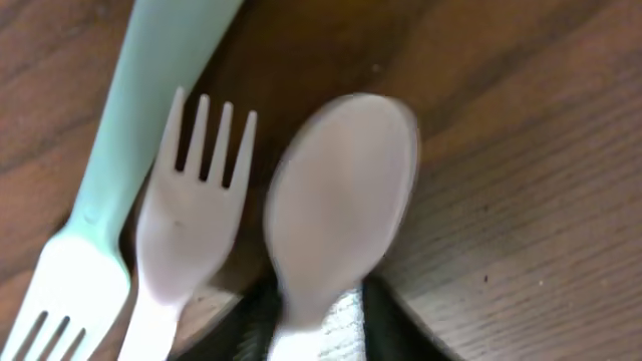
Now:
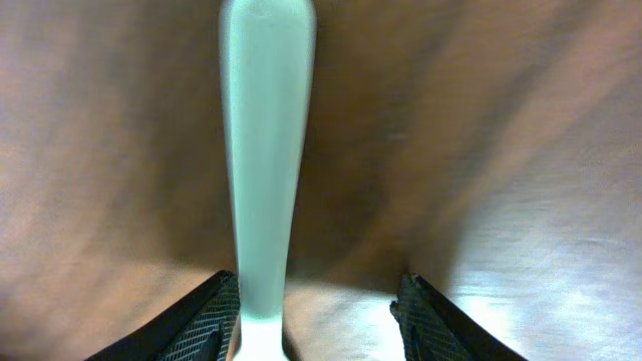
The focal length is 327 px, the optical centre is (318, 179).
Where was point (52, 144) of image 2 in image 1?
out of view
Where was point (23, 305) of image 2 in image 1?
out of view
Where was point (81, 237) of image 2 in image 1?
out of view
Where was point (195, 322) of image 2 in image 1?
on the gripper
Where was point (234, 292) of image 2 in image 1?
on the gripper
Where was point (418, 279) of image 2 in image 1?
on the gripper
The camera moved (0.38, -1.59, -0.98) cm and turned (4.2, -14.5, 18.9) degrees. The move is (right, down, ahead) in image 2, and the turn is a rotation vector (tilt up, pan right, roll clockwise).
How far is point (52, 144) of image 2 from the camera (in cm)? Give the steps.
Match in image 1: out of view, so can't triangulate
Depth ~ 10.6 cm
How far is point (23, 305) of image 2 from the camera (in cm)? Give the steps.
Match in image 1: out of view, so can't triangulate
Depth ~ 12.7 cm
